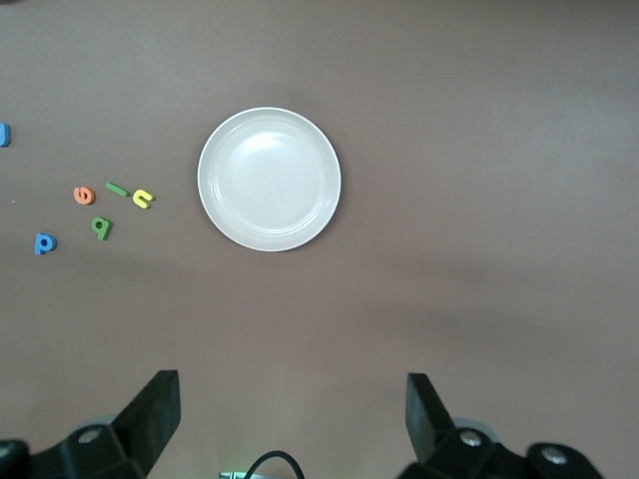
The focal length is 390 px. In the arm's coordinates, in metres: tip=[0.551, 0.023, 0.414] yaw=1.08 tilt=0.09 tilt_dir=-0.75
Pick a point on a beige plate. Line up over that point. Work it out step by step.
Beige plate: at (268, 179)
Going straight down, the gripper lands at: (317, 226)
Error right in the image ≈ -0.071 m
Error up in the image ≈ 0.069 m
Image right, in the arm's axes = (cos(yaw), sin(yaw)) = (cos(1.08), sin(1.08)) = (0.471, 0.882)
Image up, in the arm's axes = (-sin(yaw), cos(yaw)) = (-0.882, 0.471)
Move = error right · image right + error up · image up = -0.071 · (0.471, 0.882) + 0.069 · (-0.882, 0.471) = (-0.094, -0.030) m
New position = tip + move = (0.551, 0.023) + (-0.094, -0.030) = (0.457, -0.007) m
Distance to move = √((-0.094)² + (-0.030)²) = 0.099 m
Lined up before the move (within 0.02 m)? 0.099 ≥ 0.02, so no
